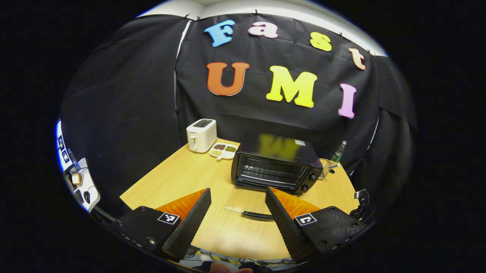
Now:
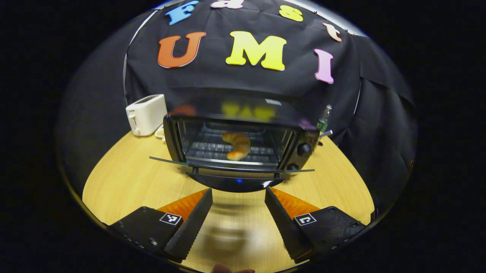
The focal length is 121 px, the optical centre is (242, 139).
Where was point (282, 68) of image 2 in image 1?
[311, 105]
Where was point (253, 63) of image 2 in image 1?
[288, 100]
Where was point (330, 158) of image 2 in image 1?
[337, 183]
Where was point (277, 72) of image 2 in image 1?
[307, 109]
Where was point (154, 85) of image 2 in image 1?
[205, 108]
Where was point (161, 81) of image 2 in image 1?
[211, 106]
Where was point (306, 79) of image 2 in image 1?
[331, 115]
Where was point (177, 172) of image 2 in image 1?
[229, 183]
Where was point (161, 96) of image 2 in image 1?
[214, 122]
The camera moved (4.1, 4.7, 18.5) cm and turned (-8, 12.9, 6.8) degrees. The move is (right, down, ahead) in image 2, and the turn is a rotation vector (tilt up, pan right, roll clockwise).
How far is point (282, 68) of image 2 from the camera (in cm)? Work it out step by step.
Match in image 1: (311, 105)
Lens distortion: too large to triangulate
Depth ≈ 54.6 cm
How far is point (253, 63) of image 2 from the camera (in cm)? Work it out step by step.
Match in image 1: (288, 100)
Lens distortion: too large to triangulate
Depth ≈ 53.1 cm
